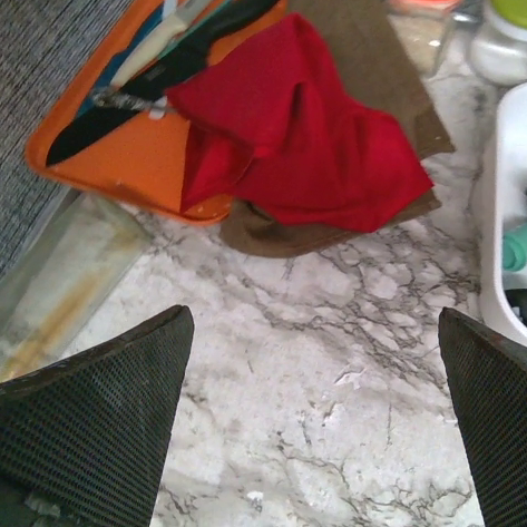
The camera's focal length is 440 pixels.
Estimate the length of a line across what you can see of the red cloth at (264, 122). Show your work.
Actual size: about 15.9 cm
Edges: (224, 59), (328, 224)
Size in pixels = sqrt((328 - 224)^2 + (224 - 59)^2) = 195 px
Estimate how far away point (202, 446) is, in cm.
32.4
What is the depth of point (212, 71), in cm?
38.5
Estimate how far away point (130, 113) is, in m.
0.438
